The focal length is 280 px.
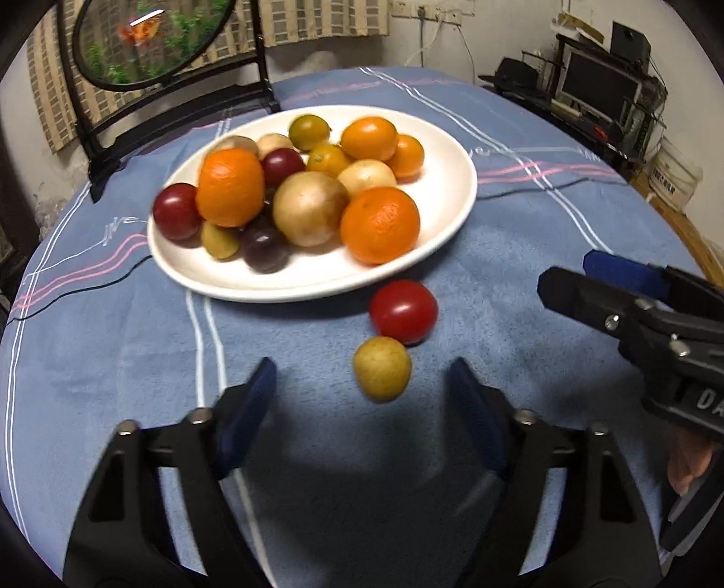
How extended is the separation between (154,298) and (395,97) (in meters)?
0.411

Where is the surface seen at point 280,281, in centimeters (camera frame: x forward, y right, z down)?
(15.5, -4.7, -0.3)

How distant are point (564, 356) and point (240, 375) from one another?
17.7cm

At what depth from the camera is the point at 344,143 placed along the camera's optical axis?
17.0cm

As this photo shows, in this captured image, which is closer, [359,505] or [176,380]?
[359,505]

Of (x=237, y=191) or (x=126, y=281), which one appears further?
(x=126, y=281)

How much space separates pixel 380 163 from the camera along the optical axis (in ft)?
0.542

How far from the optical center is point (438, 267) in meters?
0.163

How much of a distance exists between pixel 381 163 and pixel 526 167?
0.173m

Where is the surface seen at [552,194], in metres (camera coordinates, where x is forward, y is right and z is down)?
(0.209, 0.182, -0.088)

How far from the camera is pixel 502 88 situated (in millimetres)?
891

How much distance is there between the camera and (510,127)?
0.965 feet

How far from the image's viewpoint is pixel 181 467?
46 mm

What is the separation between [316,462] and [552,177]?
31.1 centimetres

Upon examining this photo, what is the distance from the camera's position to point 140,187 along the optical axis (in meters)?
0.253

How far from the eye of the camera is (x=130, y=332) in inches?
5.49

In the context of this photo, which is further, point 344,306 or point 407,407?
point 344,306
